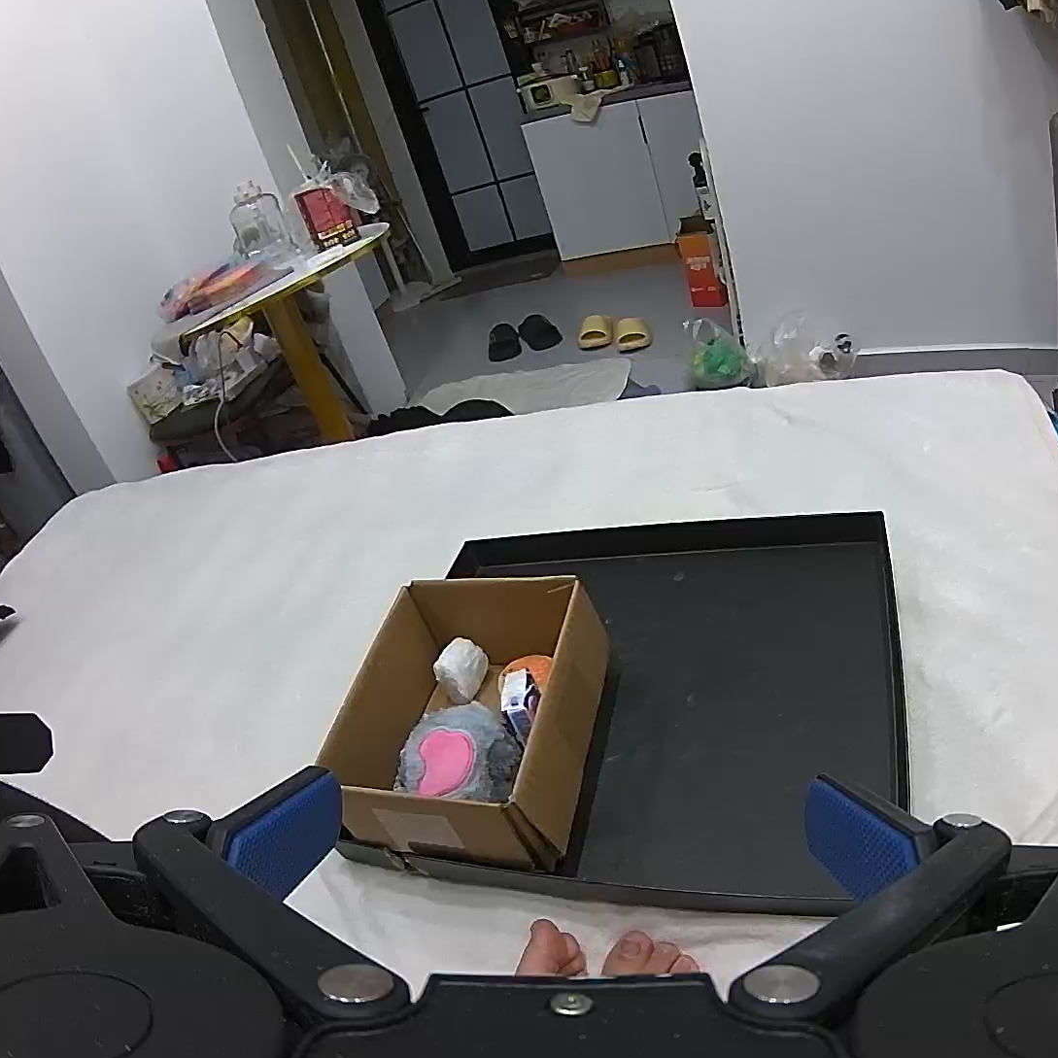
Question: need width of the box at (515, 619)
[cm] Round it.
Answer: Somewhere near 17cm.

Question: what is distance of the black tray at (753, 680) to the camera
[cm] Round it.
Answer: 53cm, roughly.

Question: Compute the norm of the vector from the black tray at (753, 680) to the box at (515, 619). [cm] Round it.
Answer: I'd say 19cm.

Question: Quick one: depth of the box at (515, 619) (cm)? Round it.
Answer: The camera is 56cm from the box at (515, 619).

